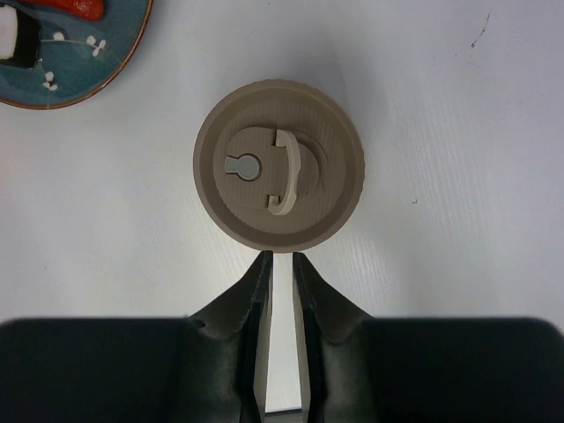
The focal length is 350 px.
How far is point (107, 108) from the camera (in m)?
0.296
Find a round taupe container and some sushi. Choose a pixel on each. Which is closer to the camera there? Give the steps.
Round taupe container: pixel (278, 156), depth ≈ 22.4 cm
Sushi: pixel (20, 30), depth ≈ 25.8 cm
Comparison: 22.4 < 25.8
Closer: round taupe container
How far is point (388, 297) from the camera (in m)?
0.310
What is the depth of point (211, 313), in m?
0.083
